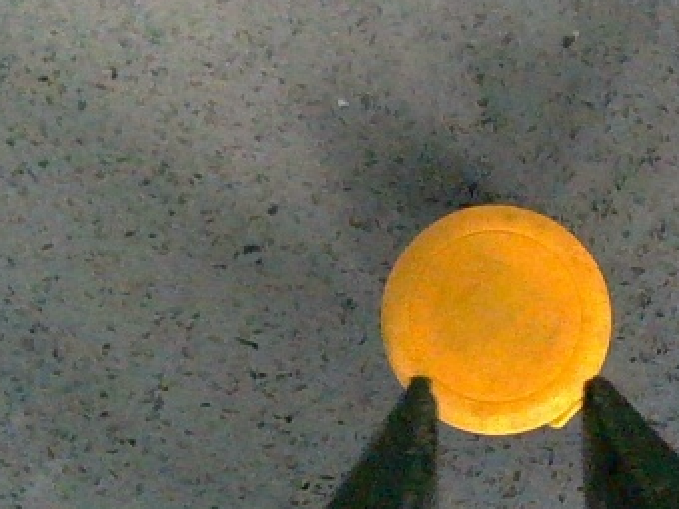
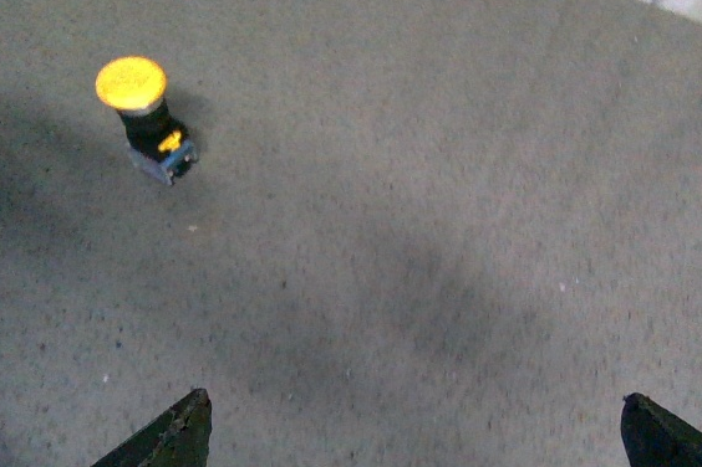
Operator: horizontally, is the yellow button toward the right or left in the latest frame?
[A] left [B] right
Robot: [A] left
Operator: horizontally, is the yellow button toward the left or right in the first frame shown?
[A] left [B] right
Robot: [B] right
